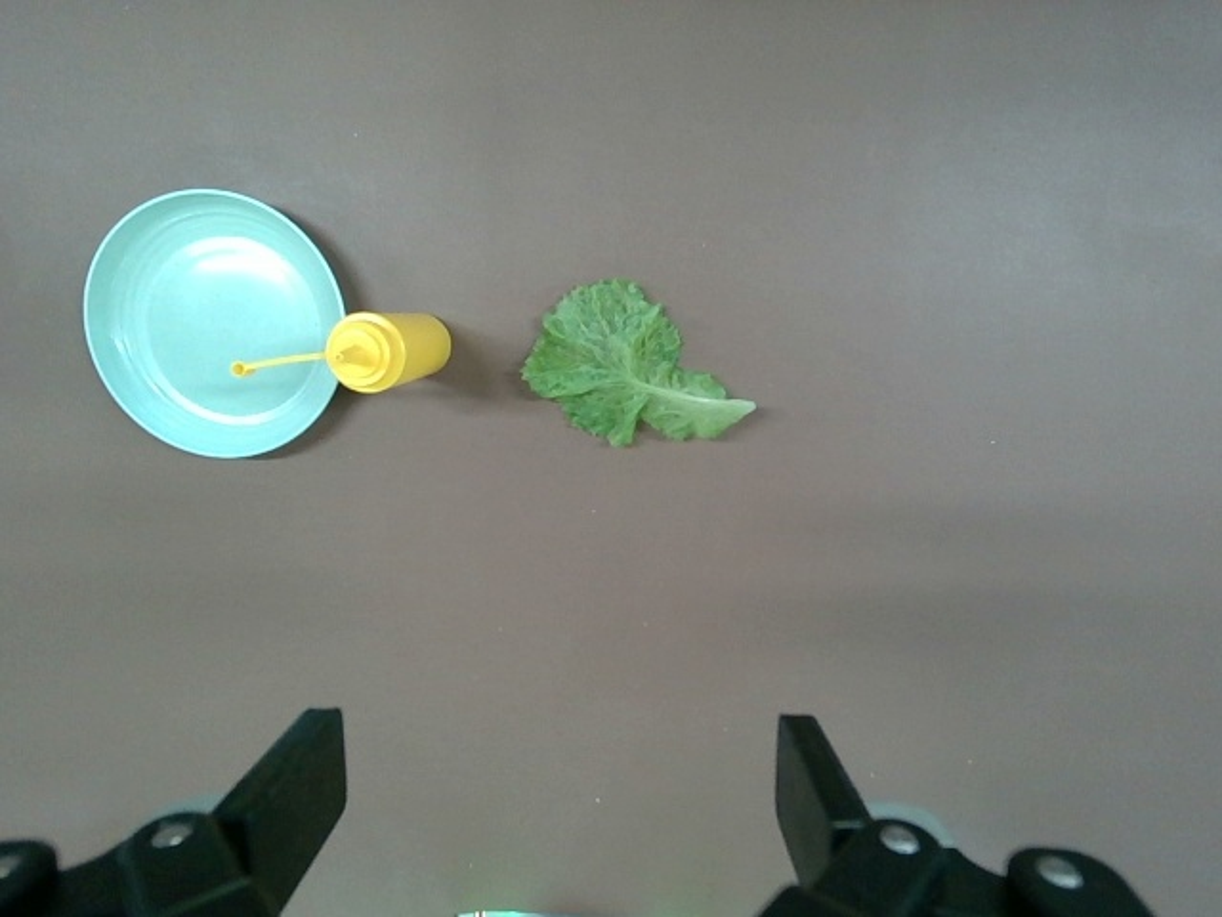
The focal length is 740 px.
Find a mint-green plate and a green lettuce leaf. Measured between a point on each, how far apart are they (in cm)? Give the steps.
Mint-green plate: pixel (205, 281), depth ≈ 56.5 cm
Green lettuce leaf: pixel (604, 354), depth ≈ 56.1 cm
Gap in the image plane ≈ 31.3 cm
Depth gap = 56.5 − 56.1 = 0.4 cm
Total distance = √(gap in the image plane² + depth gap²) = √(31.3² + 0.4²) = 31.3 cm
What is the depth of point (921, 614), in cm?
61.4
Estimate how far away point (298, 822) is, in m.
0.128
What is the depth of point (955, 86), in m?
0.538
